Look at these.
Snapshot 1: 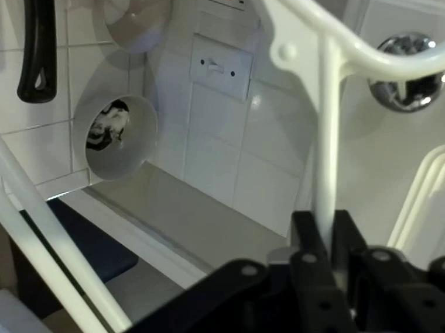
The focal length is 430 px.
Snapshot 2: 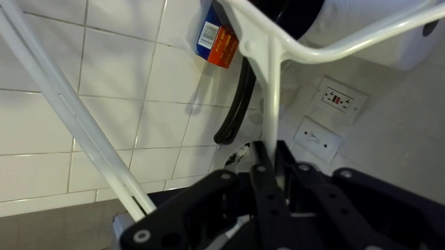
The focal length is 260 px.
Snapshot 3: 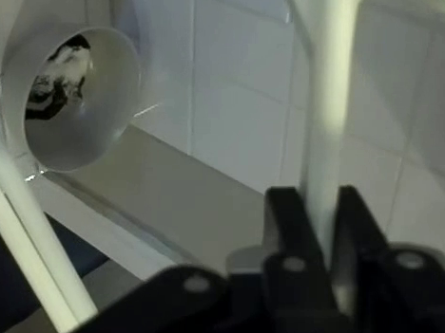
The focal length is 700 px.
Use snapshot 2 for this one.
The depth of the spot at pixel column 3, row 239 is 152 cm.
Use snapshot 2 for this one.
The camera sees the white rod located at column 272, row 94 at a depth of 16 cm.
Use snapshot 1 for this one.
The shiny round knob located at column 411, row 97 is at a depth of 17 cm.
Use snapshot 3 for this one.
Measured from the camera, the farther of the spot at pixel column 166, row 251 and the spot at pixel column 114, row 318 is the spot at pixel column 166, row 251.
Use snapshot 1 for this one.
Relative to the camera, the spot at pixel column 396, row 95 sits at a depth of 17 cm.
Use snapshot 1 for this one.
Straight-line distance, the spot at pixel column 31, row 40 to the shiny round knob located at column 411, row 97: 37 cm.
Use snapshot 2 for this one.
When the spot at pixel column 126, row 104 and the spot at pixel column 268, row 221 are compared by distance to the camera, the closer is the spot at pixel column 268, row 221.
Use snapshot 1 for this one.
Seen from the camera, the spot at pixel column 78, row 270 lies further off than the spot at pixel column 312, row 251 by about 6 cm.
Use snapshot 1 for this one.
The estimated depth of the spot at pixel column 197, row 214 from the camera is 79 cm.
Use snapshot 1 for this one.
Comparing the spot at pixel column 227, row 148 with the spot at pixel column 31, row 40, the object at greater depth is the spot at pixel column 227, row 148.
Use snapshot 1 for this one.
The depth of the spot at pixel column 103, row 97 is 69 cm.
